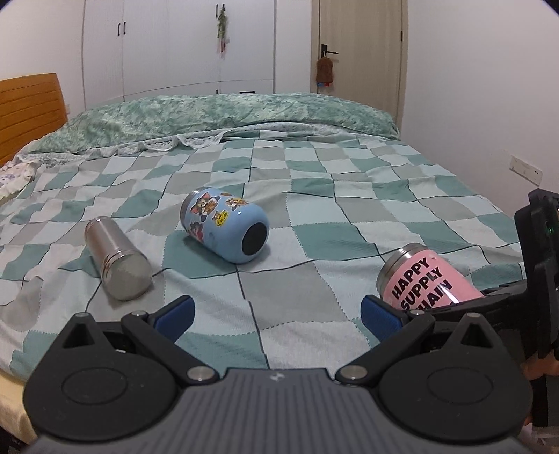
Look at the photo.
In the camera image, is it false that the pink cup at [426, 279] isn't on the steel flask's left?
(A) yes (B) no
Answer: (B)
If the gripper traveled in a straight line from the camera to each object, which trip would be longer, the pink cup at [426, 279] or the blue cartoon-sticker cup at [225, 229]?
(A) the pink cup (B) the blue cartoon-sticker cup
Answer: (B)
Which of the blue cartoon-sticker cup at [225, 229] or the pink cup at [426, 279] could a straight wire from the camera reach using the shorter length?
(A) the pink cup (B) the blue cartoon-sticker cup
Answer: (A)
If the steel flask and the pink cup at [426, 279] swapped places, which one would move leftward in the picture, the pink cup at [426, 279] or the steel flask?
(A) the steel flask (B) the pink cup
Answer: (B)
